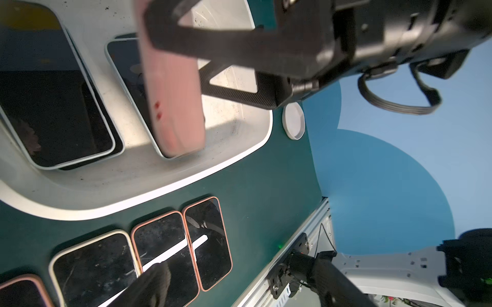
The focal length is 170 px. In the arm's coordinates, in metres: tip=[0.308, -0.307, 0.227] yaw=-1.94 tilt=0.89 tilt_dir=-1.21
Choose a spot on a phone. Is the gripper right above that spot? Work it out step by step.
Phone: at (205, 229)
Going straight down, the gripper lands at: (143, 209)
Gap right in the image ≈ 0.101 m
Gap up in the image ≈ -0.046 m
Image right, in the arm's axes = (cos(yaw), sin(yaw)) = (cos(-1.94), sin(-1.94)) = (-0.361, -0.933)
Image up, in the arm's axes = (-sin(yaw), cos(yaw)) = (0.933, -0.361)
Move = gap right × image right + gap up × image up = 0.101 × (-0.361, -0.933) + (-0.046) × (0.933, -0.361) = (-0.079, -0.078) m
Target = tip + move = (0.308, -0.307) + (-0.079, -0.078) = (0.229, -0.385) m
Distance to move = √((-0.079)² + (-0.078)²) = 0.111 m
Lined up (within 0.02 m)? 0.111 ≥ 0.02, so no
